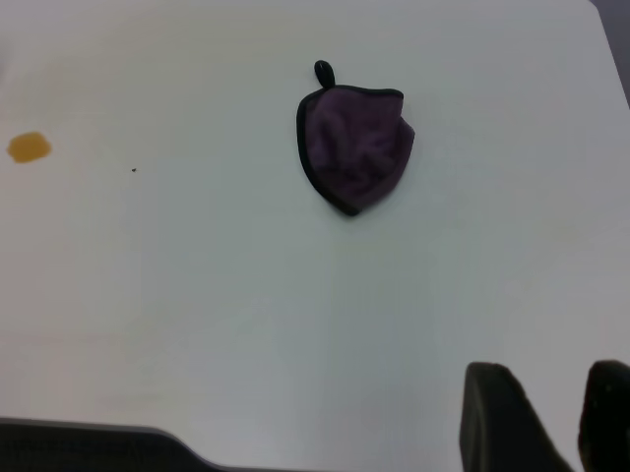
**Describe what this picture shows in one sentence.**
A dark purple cloth with black edging lies crumpled on a pale, smooth surface, with a small orange-brown piece off to the left and black gripper fingers at the lower right.

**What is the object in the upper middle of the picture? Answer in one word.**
Cloth

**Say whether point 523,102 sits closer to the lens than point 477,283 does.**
No.

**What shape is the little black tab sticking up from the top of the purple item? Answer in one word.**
Oval

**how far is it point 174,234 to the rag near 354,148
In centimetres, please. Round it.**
19 centimeters.

